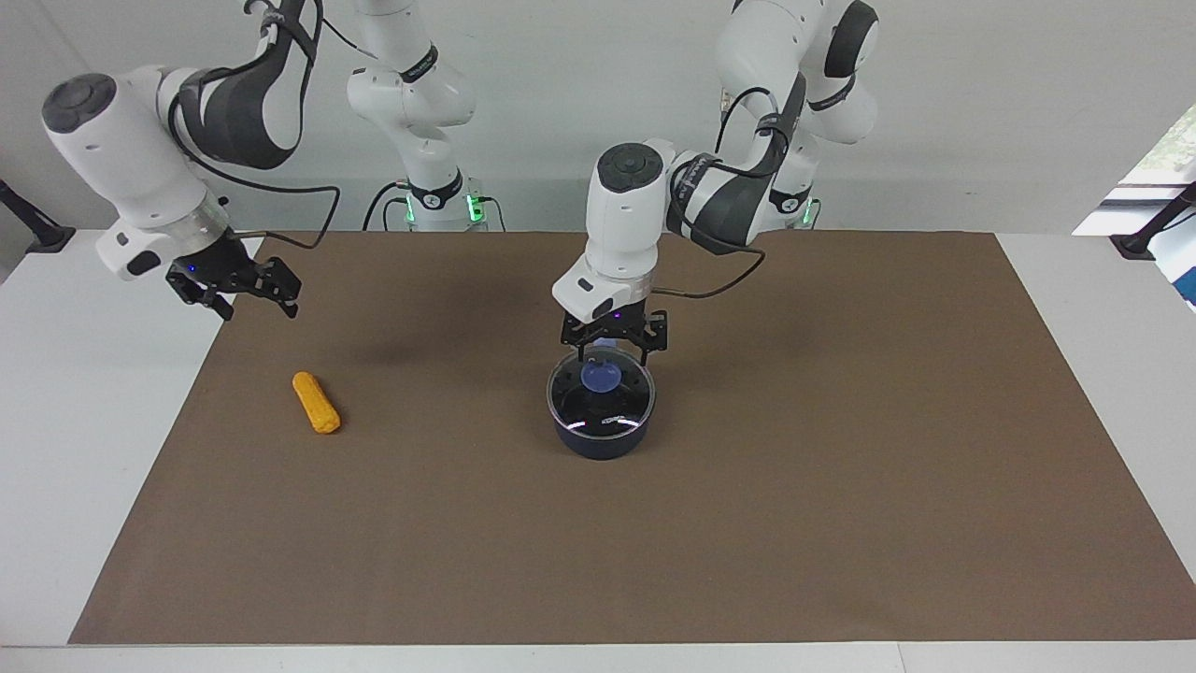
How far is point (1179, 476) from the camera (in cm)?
93.9
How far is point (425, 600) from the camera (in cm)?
80.5
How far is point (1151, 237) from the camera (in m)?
1.22
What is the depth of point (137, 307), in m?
1.10
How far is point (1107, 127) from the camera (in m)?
1.78
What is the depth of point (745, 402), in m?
1.00
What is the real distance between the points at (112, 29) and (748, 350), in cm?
178.7
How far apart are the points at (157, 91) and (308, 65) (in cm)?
15.5
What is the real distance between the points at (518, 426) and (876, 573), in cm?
58.8
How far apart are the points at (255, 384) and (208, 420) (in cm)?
8.8
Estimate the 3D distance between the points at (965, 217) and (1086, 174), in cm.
35.7
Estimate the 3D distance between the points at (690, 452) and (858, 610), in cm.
31.9
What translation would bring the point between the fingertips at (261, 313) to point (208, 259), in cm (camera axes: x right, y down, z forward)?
2.4, -5.8, -14.4
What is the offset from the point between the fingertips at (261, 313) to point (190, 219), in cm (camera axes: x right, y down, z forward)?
3.5, -9.5, -19.0
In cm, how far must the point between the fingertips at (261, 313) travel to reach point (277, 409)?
23.5
